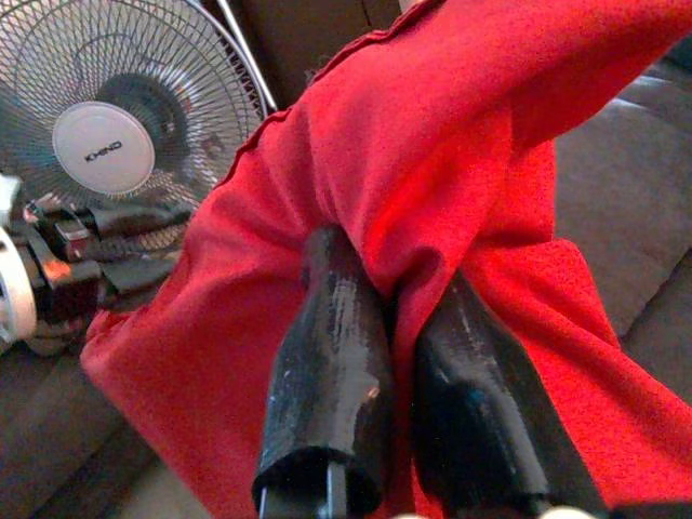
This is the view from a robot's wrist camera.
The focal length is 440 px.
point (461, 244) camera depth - 7 cm.
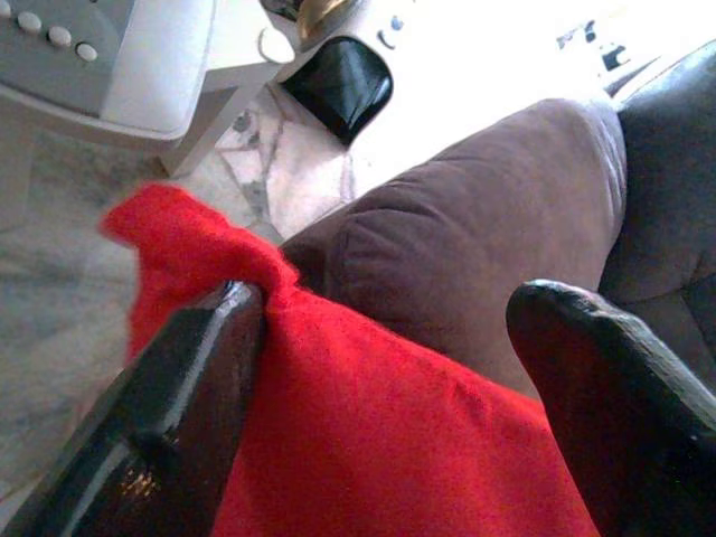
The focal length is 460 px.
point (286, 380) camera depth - 9 cm.
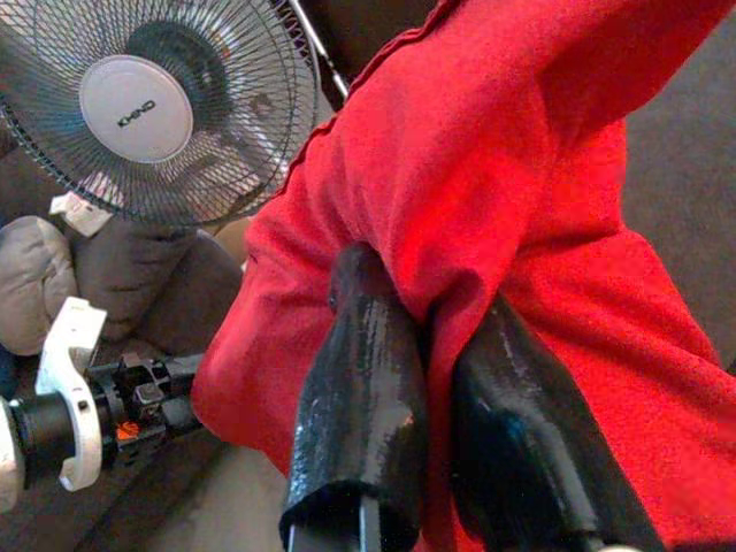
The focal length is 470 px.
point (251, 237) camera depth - 14 cm.
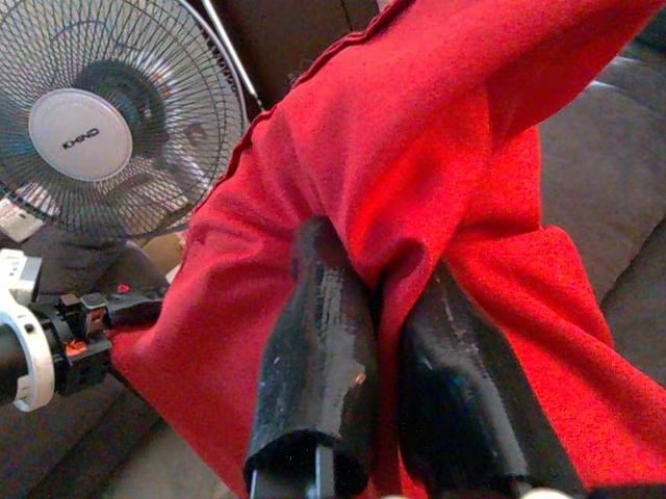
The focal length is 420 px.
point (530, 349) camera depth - 10 cm.
